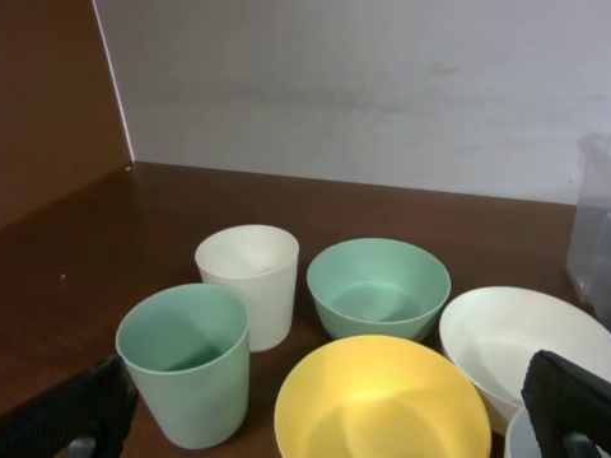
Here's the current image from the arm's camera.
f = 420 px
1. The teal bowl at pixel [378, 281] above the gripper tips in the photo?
Yes.
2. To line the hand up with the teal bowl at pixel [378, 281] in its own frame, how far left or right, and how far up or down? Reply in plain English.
To center the teal bowl at pixel [378, 281] on the tool axis, the gripper moves 44 mm right and 154 mm down.
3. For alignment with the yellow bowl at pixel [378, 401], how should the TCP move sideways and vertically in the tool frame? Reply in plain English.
For the TCP to aim directly at the yellow bowl at pixel [378, 401], the required in-plane correction is 32 mm right and 161 mm down.
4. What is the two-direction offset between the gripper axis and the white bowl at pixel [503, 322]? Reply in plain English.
To center the white bowl at pixel [503, 322] on the tool axis, the gripper moves 141 mm right and 147 mm down.
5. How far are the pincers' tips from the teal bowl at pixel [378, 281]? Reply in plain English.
The gap between the jaw tips and the teal bowl at pixel [378, 281] is about 318 mm.
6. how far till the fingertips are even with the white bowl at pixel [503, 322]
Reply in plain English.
The white bowl at pixel [503, 322] lies ahead of the gripper tips, along the gripper axis, by 203 mm.
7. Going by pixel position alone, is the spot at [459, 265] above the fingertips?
Yes.
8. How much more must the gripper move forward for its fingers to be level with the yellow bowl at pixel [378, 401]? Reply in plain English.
The approach depth from the fingertips to the yellow bowl at pixel [378, 401] is about 135 mm.
